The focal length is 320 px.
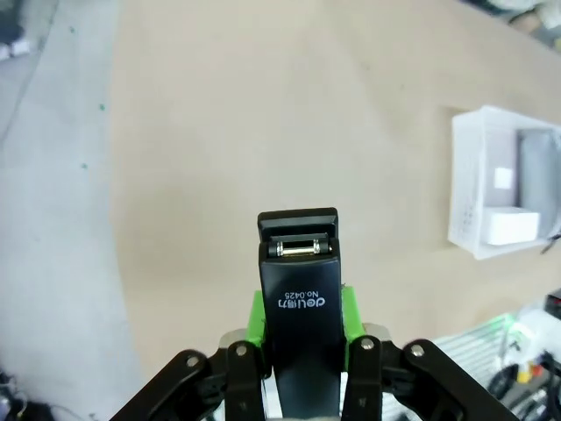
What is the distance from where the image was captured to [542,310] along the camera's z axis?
0.71m

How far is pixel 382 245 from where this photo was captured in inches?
16.81

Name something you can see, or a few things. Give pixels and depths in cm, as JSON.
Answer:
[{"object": "table", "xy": [263, 105], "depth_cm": 36.0}, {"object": "black stapler", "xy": [297, 263], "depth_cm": 10.5}, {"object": "basket", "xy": [465, 202], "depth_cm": 40.8}]

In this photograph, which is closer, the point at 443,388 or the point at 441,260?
the point at 443,388

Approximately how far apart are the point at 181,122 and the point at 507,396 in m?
1.29

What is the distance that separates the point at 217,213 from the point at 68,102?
0.96 m

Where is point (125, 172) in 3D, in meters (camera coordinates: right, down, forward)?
(-0.179, -0.050, 0.337)

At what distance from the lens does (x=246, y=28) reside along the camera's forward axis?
0.34 metres

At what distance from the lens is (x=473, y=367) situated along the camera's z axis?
2.432 feet

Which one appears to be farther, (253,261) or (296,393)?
(253,261)

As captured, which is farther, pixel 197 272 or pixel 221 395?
pixel 197 272

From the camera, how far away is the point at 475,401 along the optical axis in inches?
2.64

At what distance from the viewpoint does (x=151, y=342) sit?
0.38 meters

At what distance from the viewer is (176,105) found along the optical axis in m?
0.34

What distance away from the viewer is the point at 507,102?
0.45 m

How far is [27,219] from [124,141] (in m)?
1.00

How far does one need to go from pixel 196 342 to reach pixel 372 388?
0.36m

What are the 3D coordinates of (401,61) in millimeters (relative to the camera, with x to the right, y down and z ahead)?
(169, -215, 390)
